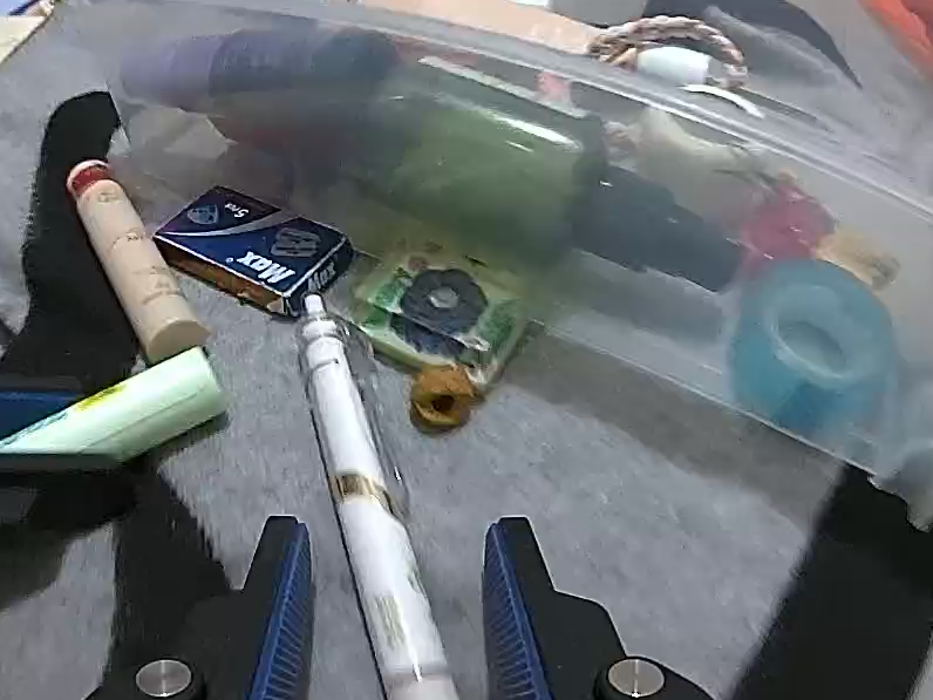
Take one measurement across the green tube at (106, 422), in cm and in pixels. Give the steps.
Real size ≈ 1.6 cm
Opposite edges: (93, 394), (125, 461)
Size in the image = √((125 - 93)² + (461 - 394)²) = 74 px
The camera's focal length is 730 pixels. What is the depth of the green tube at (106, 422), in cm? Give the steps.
Depth = focal length · real size / size in the image = 730 · 1.6 / 74 = 15.8 cm
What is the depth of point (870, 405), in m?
0.13
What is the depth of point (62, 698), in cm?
11.7
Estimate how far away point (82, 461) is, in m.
0.13
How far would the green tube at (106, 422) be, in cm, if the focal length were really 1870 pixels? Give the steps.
Depth = focal length · real size / size in the image = 1870 · 1.6 / 74 = 40.4 cm
